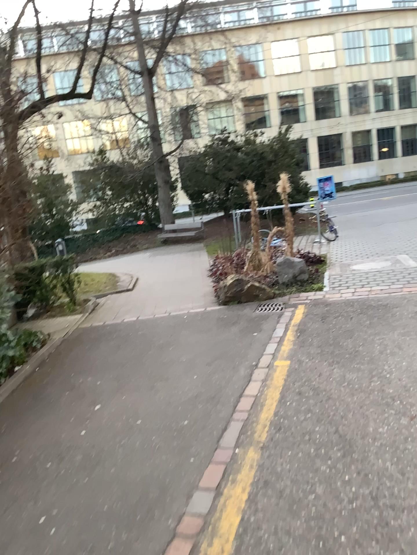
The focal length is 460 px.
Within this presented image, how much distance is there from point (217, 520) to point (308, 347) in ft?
8.10

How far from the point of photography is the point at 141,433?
3174 millimetres

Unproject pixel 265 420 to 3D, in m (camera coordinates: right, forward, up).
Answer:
(0.39, 3.13, -1.02)

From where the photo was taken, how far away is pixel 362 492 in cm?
224

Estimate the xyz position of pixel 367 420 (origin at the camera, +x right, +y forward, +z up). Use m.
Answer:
(1.00, 2.90, -0.94)

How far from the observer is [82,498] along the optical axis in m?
2.52

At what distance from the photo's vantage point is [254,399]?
350cm

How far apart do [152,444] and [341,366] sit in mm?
1738

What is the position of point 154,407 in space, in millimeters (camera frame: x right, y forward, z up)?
(-412, 3562, -1056)

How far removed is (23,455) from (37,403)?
2.90 ft

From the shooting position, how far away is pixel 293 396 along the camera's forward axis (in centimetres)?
344

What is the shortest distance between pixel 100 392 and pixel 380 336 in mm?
2671

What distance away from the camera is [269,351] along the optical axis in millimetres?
4508

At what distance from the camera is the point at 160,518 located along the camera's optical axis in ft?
7.52

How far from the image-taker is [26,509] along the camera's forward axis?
2.48 meters

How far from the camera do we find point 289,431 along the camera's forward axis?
2.94 metres
